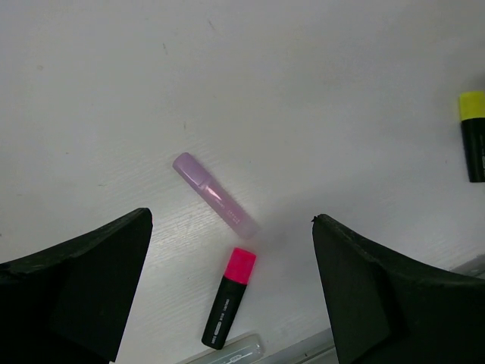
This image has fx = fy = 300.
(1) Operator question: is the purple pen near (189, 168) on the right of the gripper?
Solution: No
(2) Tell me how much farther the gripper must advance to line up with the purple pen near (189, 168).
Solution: It's 0.138 meters.
